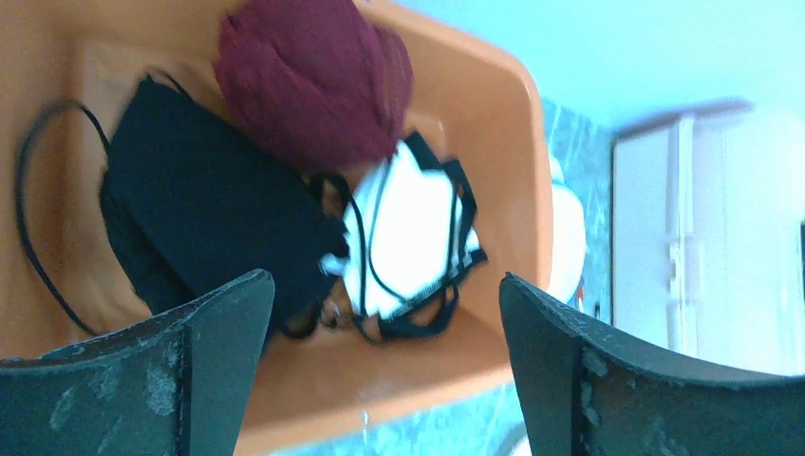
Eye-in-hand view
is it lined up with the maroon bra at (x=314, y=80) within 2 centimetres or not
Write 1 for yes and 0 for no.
0

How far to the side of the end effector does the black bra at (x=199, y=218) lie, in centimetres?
Left by 10.3 centimetres

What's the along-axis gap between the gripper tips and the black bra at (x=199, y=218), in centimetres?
6.2 centimetres

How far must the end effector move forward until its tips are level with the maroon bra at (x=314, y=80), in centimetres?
14.8 centimetres

